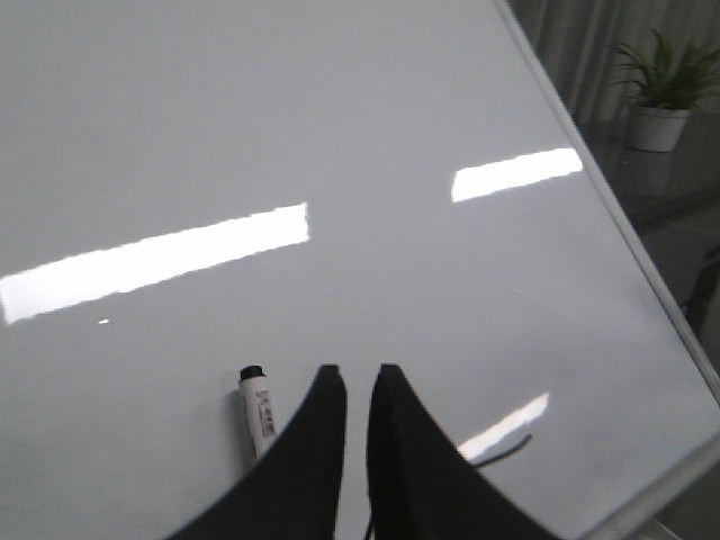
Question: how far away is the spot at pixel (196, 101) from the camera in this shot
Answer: 405 mm

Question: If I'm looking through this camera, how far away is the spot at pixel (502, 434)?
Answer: 408 mm

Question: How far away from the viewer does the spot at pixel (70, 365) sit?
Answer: 305 mm

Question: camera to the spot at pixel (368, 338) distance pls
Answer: 393 mm

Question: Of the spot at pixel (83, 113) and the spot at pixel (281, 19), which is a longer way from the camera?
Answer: the spot at pixel (281, 19)

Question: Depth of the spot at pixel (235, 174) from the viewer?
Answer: 397 mm

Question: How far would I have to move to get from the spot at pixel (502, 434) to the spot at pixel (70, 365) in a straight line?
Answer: 290 mm

